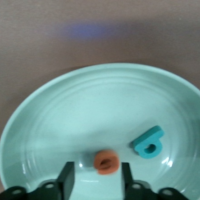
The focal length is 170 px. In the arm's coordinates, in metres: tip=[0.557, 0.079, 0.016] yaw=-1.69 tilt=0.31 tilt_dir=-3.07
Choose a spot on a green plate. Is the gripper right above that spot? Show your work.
Green plate: at (33, 113)
Going straight down, the gripper lands at: (98, 169)
Error right in the image: about -0.050 m
Error up in the image: about 0.062 m
Image right, in the arm's axes = (cos(yaw), sin(yaw)) = (cos(-1.69), sin(-1.69)) = (-0.119, -0.993)
Image up, in the arm's axes = (-sin(yaw), cos(yaw)) = (0.993, -0.119)
Move = error right * image right + error up * image up = -0.050 * (-0.119, -0.993) + 0.062 * (0.993, -0.119) = (0.068, 0.042) m
Target = tip + move = (0.557, 0.079) + (0.068, 0.042) = (0.625, 0.121) m
Length of the move = sqrt(0.068^2 + 0.042^2) = 0.080 m
Lined up (within 0.02 m)? 0.080 >= 0.02, so no
